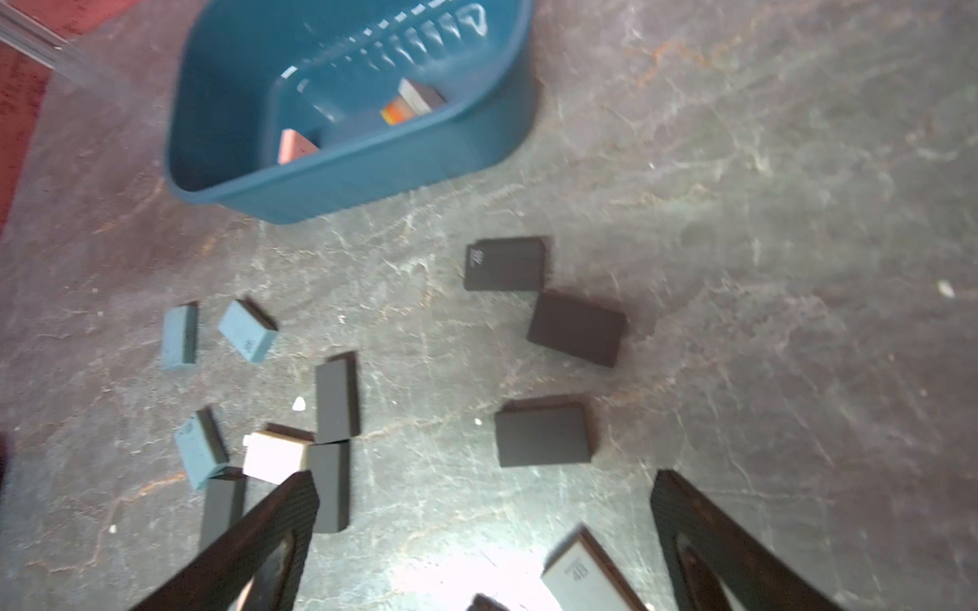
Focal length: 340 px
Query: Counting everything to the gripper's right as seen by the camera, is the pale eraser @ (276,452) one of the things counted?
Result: no
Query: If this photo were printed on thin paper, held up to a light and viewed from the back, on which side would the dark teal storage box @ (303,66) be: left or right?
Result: right
